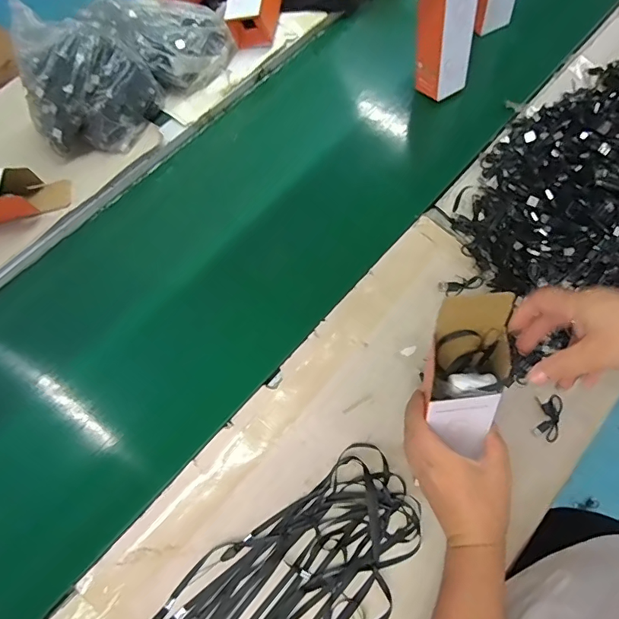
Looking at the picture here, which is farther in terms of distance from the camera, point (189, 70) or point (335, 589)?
point (189, 70)

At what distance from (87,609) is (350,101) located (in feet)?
3.241

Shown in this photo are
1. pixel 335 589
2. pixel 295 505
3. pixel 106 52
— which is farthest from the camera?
pixel 106 52

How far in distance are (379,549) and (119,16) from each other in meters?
0.917

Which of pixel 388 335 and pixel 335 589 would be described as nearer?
pixel 335 589

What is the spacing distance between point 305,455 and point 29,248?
535mm

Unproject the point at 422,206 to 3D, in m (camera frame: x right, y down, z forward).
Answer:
(0.268, -0.241, 1.111)

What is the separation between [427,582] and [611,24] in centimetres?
96.4

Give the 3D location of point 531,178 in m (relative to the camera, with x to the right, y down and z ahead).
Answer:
(0.326, -0.191, 0.684)

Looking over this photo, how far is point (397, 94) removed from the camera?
1.053 meters

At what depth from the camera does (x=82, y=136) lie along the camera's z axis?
2.541ft

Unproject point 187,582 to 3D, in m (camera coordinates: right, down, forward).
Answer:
(-0.132, 0.297, 0.503)

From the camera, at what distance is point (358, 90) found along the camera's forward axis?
3.346 ft

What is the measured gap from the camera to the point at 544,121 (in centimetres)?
72.3

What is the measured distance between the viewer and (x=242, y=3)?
2.742ft

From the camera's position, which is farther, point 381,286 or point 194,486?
point 381,286

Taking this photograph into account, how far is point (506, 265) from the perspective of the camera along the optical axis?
623 mm

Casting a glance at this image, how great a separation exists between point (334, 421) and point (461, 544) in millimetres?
221

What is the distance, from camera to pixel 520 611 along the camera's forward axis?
1.150 feet

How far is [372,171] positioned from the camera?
3.578 feet

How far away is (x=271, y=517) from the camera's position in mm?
527

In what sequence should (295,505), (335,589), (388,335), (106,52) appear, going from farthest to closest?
1. (106,52)
2. (388,335)
3. (295,505)
4. (335,589)

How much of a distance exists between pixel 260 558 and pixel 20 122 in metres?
0.747
